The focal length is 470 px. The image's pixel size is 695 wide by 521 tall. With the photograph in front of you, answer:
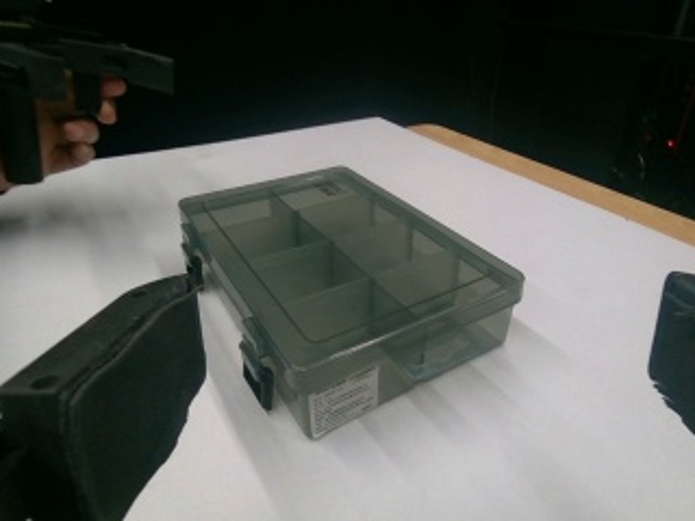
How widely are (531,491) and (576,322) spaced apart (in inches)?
5.04

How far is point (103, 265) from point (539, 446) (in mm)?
308

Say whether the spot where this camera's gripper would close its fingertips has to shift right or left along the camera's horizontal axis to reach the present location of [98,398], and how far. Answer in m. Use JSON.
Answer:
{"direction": "left", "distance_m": 0.048}

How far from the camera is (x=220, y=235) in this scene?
0.286m

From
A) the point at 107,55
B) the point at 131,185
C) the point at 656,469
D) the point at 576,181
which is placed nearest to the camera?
the point at 656,469

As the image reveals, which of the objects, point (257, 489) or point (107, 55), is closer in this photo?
point (257, 489)

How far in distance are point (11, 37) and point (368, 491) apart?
0.354m

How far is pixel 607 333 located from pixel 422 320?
13.7cm

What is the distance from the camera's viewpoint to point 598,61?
128.1 centimetres

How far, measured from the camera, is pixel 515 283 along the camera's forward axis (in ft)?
0.795

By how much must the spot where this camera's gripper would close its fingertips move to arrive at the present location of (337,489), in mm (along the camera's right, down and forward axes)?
(-21, 88, 84)

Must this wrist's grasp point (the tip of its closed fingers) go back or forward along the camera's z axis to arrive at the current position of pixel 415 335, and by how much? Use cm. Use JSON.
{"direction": "forward", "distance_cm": 10.3}

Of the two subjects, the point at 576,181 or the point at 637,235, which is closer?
the point at 637,235

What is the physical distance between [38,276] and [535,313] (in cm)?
33.4

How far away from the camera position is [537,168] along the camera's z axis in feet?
1.836

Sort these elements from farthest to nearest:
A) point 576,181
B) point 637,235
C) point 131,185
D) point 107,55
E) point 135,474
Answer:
point 576,181
point 131,185
point 637,235
point 107,55
point 135,474

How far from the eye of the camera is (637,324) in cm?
27.8

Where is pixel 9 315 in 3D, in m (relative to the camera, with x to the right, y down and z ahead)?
(-0.205, 0.034, 0.302)

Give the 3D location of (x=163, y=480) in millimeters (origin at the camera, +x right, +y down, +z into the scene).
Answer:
(-76, 92, 202)

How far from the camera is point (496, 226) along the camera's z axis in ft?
1.292

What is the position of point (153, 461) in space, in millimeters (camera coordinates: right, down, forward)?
(-29, 30, 73)

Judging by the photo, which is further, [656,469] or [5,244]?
[5,244]

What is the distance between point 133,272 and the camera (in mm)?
341

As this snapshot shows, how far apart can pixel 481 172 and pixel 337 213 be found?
231 millimetres

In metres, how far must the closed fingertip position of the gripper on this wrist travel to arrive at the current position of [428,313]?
0.110

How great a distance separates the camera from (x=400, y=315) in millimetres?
217

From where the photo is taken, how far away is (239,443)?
0.216m
